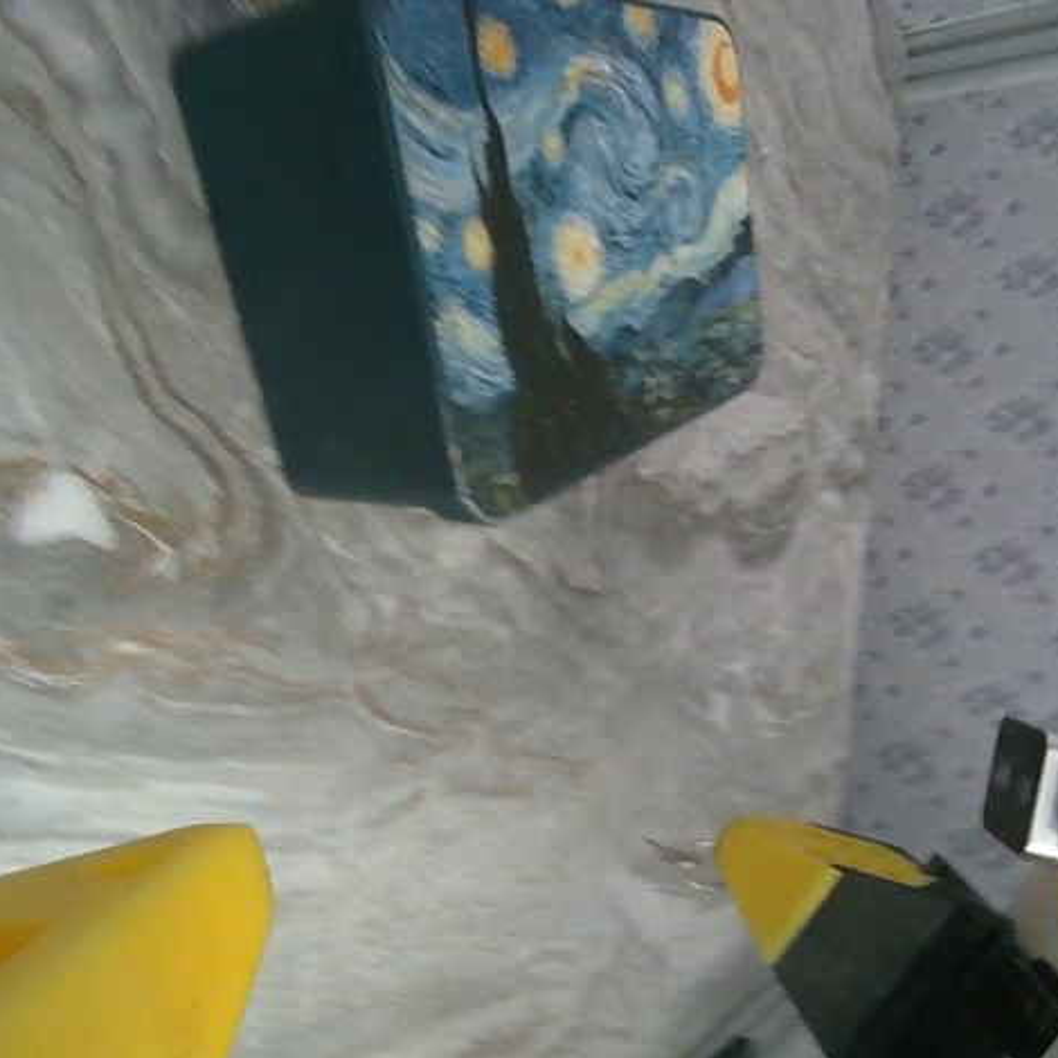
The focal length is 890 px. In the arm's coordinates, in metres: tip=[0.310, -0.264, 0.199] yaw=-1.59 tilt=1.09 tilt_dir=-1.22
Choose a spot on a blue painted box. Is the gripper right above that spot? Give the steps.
Blue painted box: at (478, 203)
Going straight down, the gripper lands: left of the picture
Offset right in the picture ≈ 0.091 m
Offset up in the picture ≈ 0.102 m
Picture right, in the arm's axes = (cos(yaw), sin(yaw)) = (cos(-1.59), sin(-1.59)) = (-0.019, -1.000)
Picture up, in the arm's axes = (-sin(yaw), cos(yaw)) = (1.000, -0.019)
Move = offset right × picture right + offset up × picture up = 0.091 × (-0.019, -1.000) + 0.102 × (1.000, -0.019) = (0.100, -0.093) m
Goal = tip + move = (0.310, -0.264) + (0.100, -0.093) = (0.410, -0.357) m
Length of the move = √(0.100² + (-0.093)²) = 0.137 m
Lined up (within 0.02 m)? 0.137 ≥ 0.02, so no
